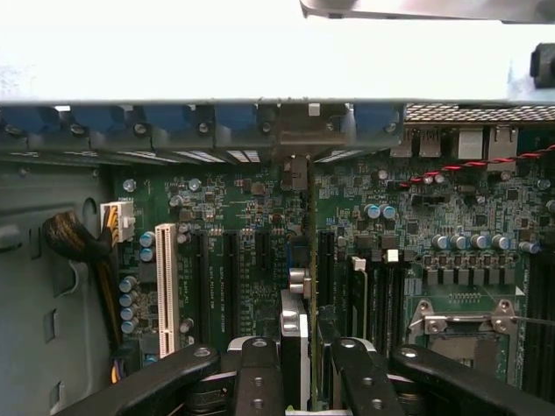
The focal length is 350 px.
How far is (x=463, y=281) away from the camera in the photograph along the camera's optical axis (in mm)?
223

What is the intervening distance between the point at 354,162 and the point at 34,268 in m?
0.18

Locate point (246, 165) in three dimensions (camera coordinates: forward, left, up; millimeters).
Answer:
(220, 20, 27)

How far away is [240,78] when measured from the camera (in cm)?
7.1

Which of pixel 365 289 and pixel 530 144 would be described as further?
pixel 530 144

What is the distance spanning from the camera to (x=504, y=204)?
0.23 metres

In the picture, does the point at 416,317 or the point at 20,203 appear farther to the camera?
the point at 416,317

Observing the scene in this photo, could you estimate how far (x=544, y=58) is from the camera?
0.237ft

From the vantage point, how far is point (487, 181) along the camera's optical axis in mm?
226

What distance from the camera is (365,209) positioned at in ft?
0.73

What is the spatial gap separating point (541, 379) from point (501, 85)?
0.841ft

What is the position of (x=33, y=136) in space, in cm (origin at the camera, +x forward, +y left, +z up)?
(11.0, 7.8, 2.3)

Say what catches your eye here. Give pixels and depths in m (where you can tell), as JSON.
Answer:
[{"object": "green motherboard", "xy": [251, 259], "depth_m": 0.225}, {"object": "thin green gpu card", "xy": [313, 260]}]

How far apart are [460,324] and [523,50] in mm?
206

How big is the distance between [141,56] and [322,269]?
177 mm

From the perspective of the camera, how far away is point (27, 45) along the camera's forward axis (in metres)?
0.07

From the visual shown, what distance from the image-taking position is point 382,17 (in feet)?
0.76
